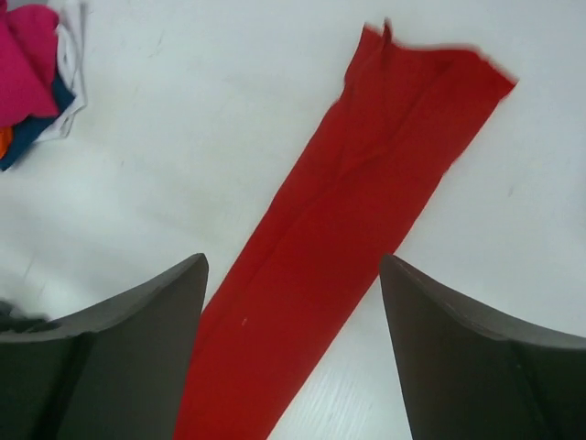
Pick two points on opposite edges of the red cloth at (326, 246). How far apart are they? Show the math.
Actual size ≈ 15.9 cm
Opposite edges: (270, 207), (374, 280)
Size in the image = √((374 − 270)² + (280 − 207)²) = 127 px
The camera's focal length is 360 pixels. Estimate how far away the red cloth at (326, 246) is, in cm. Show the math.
Depth = focal length × actual size ÷ size in the image = 360 × 15.9 ÷ 127 = 45.1 cm
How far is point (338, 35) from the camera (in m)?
0.48
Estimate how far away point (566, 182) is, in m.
0.39
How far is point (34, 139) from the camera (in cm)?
57.7
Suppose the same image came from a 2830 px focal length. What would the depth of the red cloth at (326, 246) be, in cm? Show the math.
Depth = focal length × actual size ÷ size in the image = 2830 × 15.9 ÷ 127 = 354.3 cm
